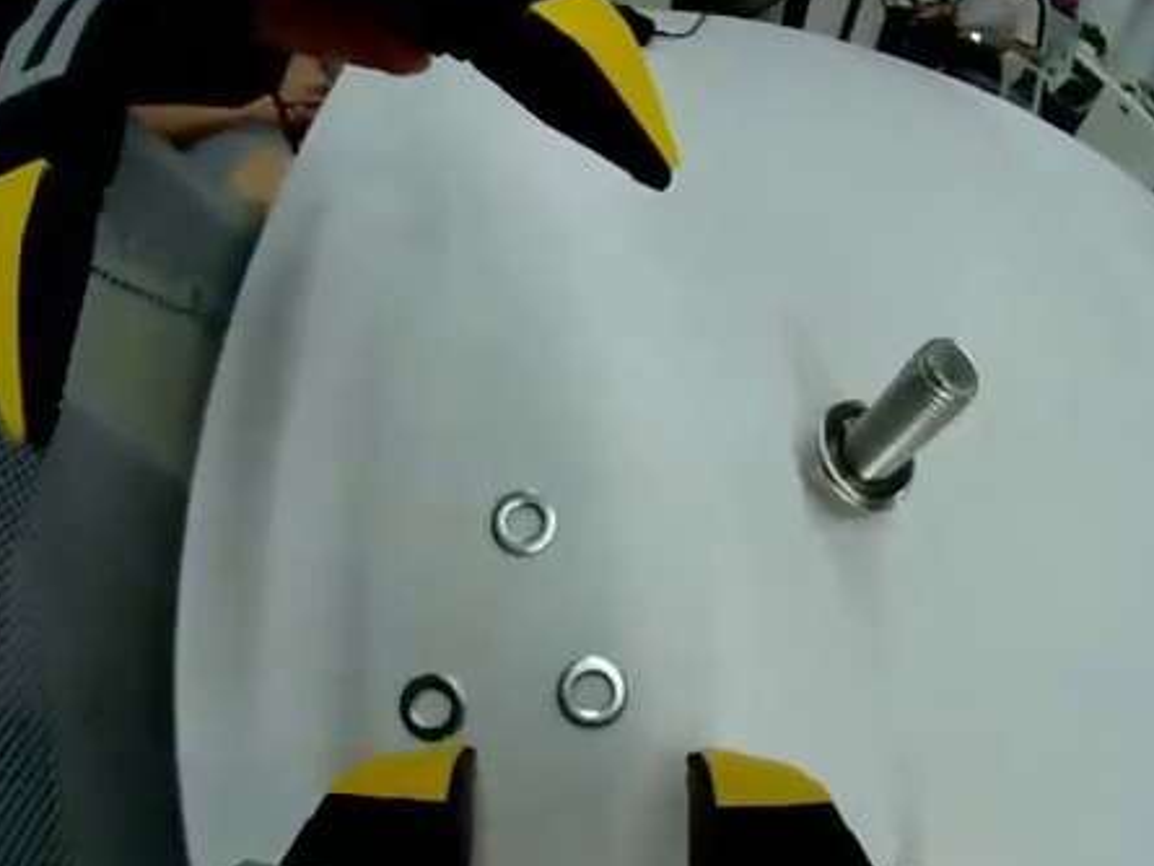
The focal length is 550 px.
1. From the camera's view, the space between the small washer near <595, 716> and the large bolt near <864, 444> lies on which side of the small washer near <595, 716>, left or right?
Right.
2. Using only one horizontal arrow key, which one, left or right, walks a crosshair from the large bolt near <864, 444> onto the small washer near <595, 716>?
Left.
